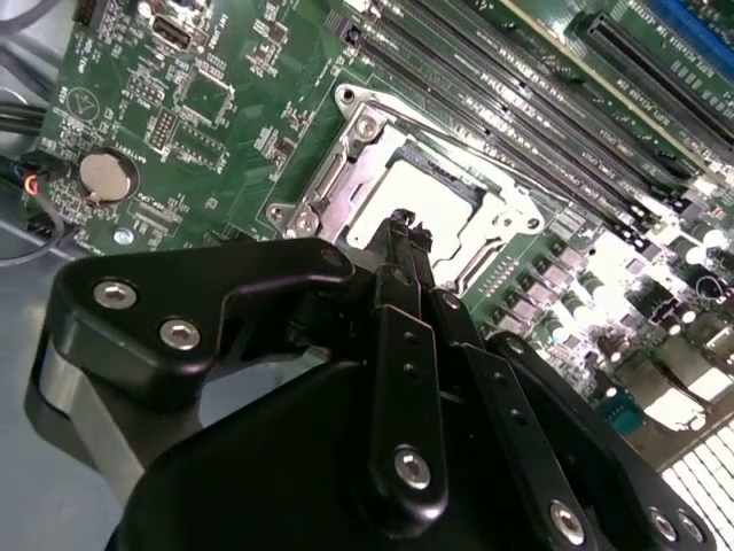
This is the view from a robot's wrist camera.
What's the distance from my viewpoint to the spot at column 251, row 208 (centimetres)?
The camera is 19.3 centimetres from the spot at column 251, row 208.
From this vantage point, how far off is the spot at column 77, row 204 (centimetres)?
The depth is 19.3 centimetres.
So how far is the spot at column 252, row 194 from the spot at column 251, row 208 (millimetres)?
Close to 6 millimetres.
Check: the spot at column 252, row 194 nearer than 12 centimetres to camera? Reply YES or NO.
NO
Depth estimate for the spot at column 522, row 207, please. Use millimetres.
Close to 189 millimetres.
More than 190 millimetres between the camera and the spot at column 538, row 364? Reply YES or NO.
NO
